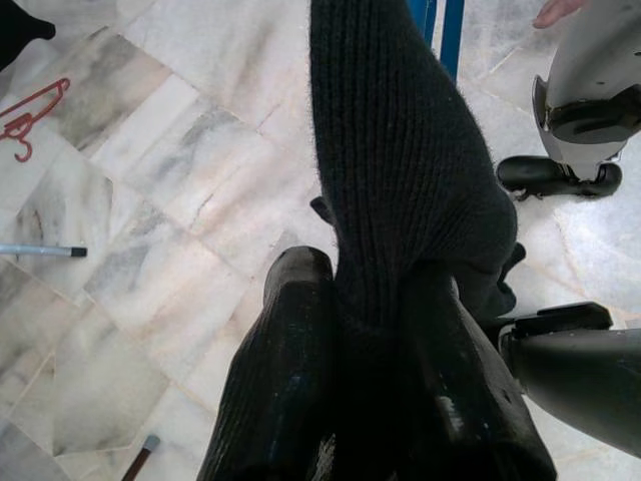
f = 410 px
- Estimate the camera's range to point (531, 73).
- 0.761m
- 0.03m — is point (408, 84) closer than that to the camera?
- no
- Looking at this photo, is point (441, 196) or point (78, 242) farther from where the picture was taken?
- point (78, 242)
